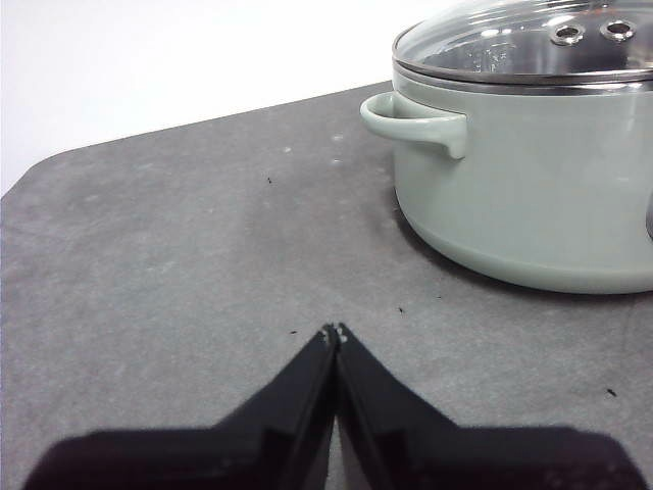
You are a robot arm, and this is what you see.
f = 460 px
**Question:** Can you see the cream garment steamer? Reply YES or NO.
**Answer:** NO

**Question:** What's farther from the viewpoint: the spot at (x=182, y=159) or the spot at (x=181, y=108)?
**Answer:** the spot at (x=181, y=108)

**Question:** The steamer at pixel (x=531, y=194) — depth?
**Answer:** 24.4cm

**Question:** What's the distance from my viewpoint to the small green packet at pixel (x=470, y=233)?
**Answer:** There isn't a small green packet in this view.

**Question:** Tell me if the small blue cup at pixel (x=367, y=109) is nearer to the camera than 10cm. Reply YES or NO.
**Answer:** I can't find the small blue cup in this picture.

